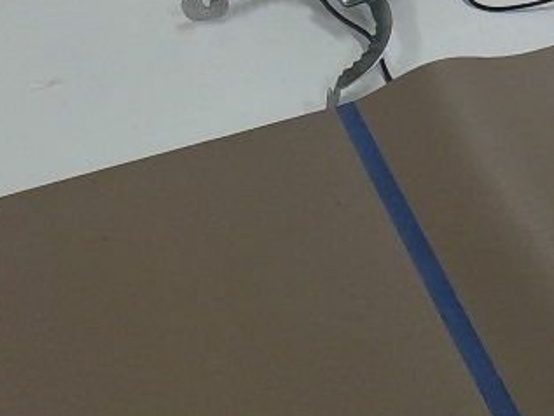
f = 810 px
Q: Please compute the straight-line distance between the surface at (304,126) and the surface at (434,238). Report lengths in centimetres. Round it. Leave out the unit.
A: 9
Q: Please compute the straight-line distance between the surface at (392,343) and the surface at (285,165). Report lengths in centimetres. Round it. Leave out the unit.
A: 11
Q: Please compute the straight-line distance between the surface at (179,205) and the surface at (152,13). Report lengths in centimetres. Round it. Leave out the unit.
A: 30
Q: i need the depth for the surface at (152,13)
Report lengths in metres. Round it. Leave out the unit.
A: 0.64
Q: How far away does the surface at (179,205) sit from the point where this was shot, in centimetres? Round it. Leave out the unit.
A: 38
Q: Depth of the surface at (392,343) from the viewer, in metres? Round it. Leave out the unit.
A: 0.33
